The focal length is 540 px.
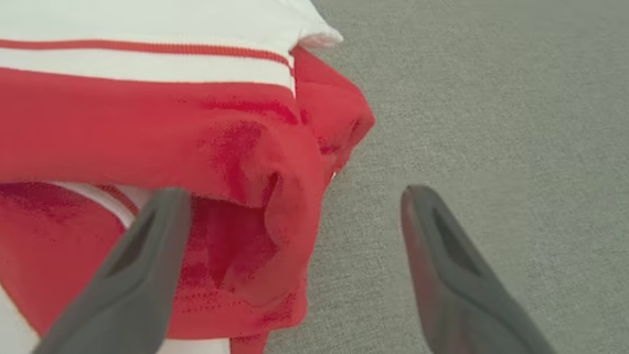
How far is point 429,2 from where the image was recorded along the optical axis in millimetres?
364

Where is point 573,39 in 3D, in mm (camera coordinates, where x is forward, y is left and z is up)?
(390, -187, 100)

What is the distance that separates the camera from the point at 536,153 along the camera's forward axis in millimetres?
310

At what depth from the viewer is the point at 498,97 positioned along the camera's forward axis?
32.8 centimetres

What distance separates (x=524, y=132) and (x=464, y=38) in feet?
0.26

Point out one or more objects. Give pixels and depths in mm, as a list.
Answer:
- grey seat [600, 192]: 305 mm

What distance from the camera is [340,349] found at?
213mm

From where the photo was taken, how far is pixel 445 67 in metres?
0.33

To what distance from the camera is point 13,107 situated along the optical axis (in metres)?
0.15

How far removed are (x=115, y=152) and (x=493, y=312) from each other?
0.356ft

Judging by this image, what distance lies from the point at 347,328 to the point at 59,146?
0.423ft

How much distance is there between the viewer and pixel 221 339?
15.9cm

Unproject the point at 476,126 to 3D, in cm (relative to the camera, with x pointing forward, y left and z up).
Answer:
(30.8, -9.2, 3.0)

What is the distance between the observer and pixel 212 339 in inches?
6.21
